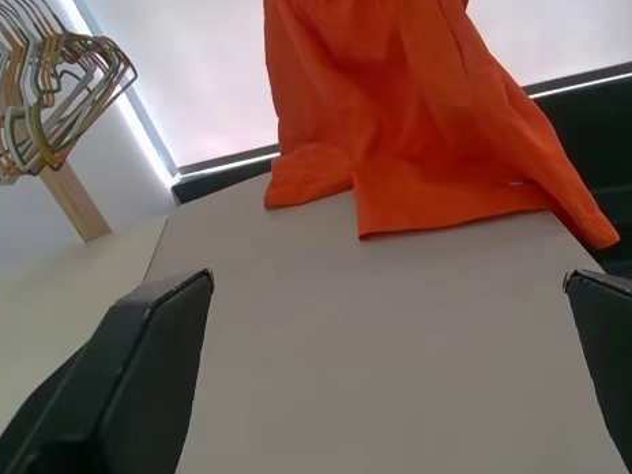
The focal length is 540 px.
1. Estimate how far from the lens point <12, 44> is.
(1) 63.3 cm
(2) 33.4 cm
(1) 63.3 cm
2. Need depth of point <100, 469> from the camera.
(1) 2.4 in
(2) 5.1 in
(1) 2.4 in
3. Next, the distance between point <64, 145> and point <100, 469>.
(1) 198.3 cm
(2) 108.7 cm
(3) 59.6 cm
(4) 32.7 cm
(3) 59.6 cm
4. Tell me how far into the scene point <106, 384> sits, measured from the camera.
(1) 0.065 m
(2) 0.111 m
(1) 0.065 m
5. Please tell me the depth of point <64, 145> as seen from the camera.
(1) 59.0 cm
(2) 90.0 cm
(1) 59.0 cm
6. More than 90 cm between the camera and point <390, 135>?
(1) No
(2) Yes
(1) No
